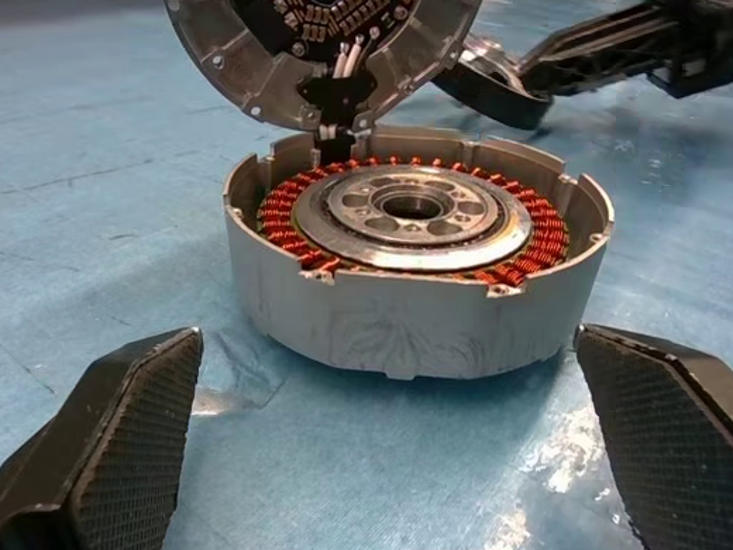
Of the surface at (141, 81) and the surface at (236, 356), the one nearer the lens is the surface at (236, 356).
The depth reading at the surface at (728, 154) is 261 millimeters.
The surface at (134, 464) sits 70 millimeters from the camera.
